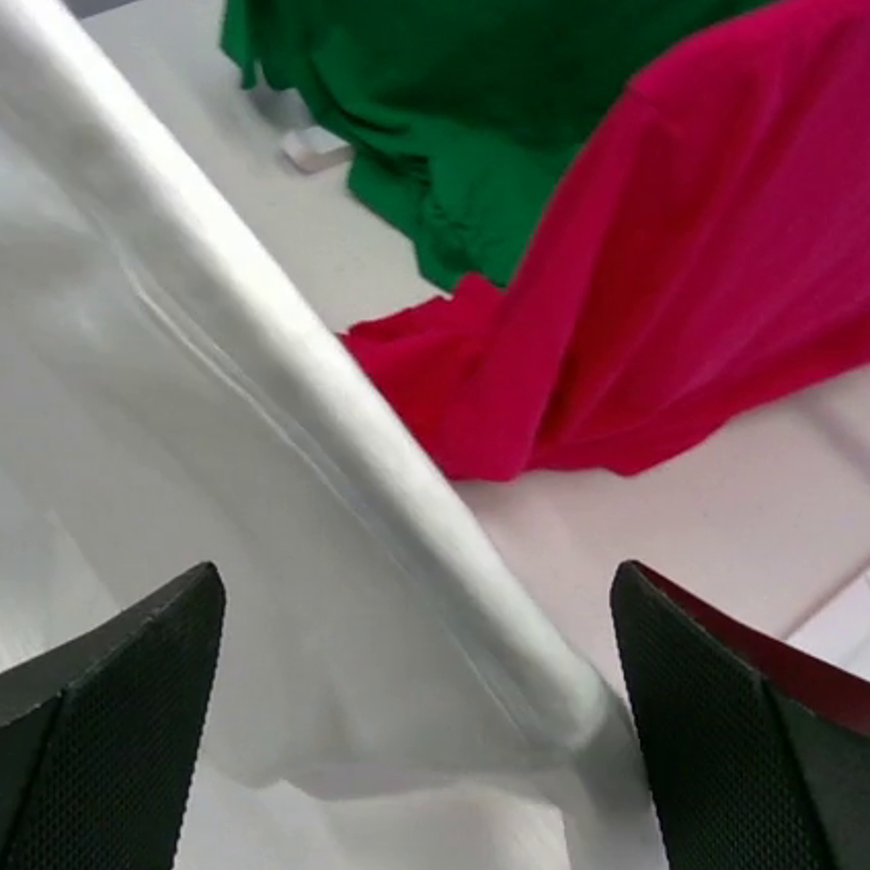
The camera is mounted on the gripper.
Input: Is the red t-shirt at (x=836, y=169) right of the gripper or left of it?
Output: right
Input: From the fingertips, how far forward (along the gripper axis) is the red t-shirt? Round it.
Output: around 22 centimetres
